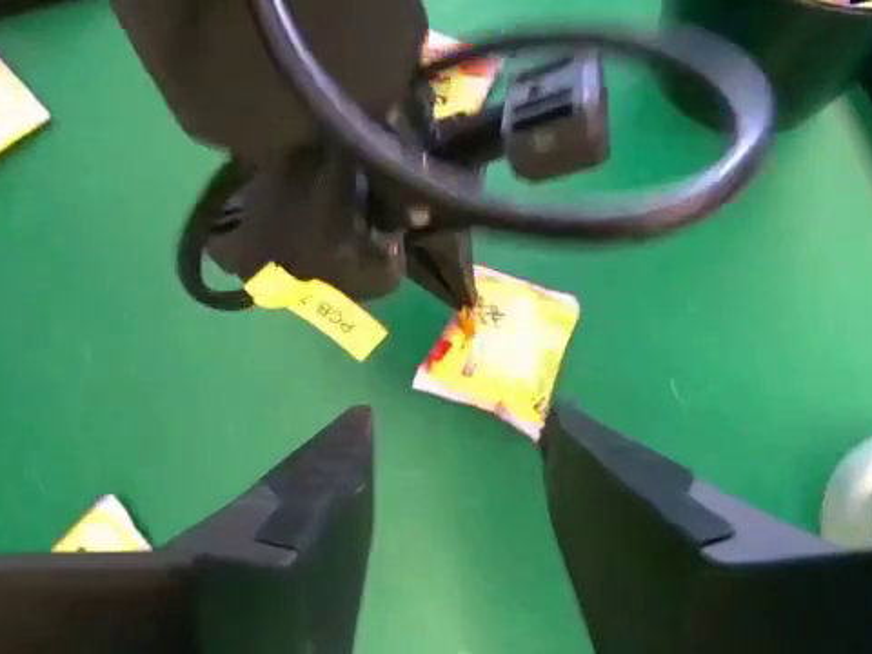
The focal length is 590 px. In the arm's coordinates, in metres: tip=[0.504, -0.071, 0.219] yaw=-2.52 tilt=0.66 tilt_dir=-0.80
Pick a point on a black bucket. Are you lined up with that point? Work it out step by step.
Black bucket: pixel (812, 39)
Spot straight below the gripper: (476, 478)
Error right in the picture ≈ 0.155 m
Error up in the picture ≈ 0.184 m
Picture right, in the arm's axes = (cos(yaw), sin(yaw)) = (cos(-2.52), sin(-2.52)) = (-0.813, -0.582)
Picture up, in the arm's axes = (-sin(yaw), cos(yaw)) = (0.582, -0.813)
Move = error right · picture right + error up · picture up = 0.155 · (-0.813, -0.582) + 0.184 · (0.582, -0.813) = (-0.019, -0.240) m
Target = tip + move = (0.504, -0.071) + (-0.019, -0.240) = (0.485, -0.311) m
Distance to move = √((-0.019)² + (-0.240)²) = 0.241 m
Lined up (within 0.02 m)? 0.241 ≥ 0.02, so no
